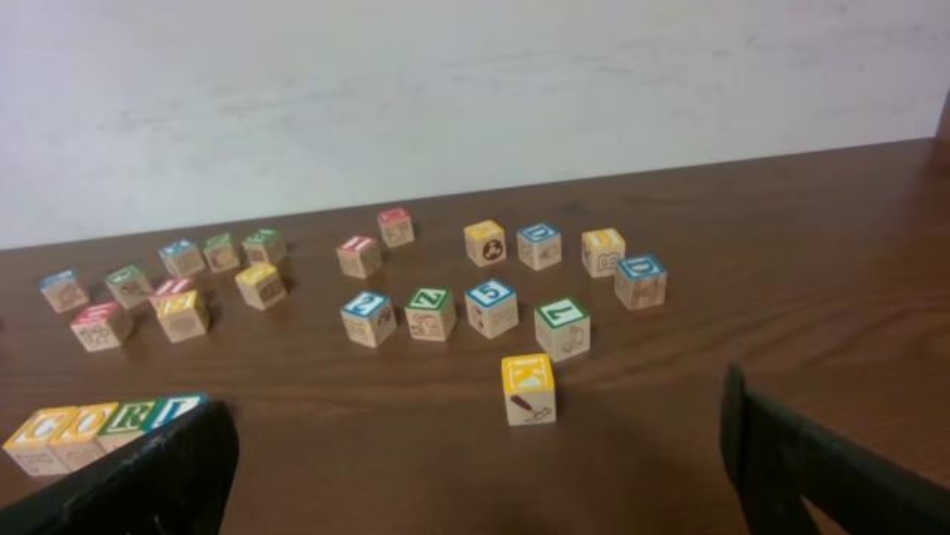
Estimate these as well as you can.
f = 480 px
how wide is the blue-lettered cube @ <639, 277>, more than 80 mm?
A: Yes
B: No
B: No
distance from camera to the blue-lettered cube @ <639, 277>?
A: 748 mm
B: 367 mm
B: 367 mm
